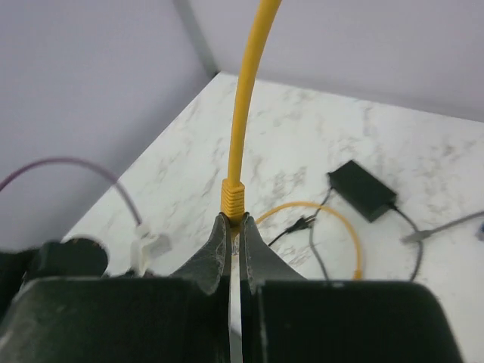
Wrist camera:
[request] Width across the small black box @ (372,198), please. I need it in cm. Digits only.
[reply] 6.0
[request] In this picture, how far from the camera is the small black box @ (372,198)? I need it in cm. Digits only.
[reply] 48.6
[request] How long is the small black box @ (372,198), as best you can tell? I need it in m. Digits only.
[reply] 0.107
